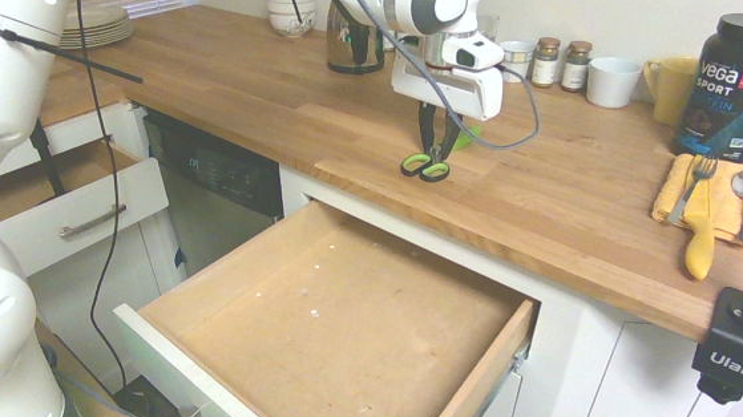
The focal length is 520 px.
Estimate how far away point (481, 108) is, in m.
0.768
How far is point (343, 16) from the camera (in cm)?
75.3
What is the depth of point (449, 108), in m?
0.825
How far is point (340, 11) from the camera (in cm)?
74.4
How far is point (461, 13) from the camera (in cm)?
69.8
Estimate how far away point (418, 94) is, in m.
0.853
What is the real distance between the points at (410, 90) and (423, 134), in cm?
7.9
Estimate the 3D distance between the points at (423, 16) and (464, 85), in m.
0.157
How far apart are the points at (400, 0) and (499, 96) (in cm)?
21.4
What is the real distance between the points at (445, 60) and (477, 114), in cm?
9.5
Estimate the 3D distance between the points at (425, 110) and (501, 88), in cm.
13.9
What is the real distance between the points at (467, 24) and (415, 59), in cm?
11.0
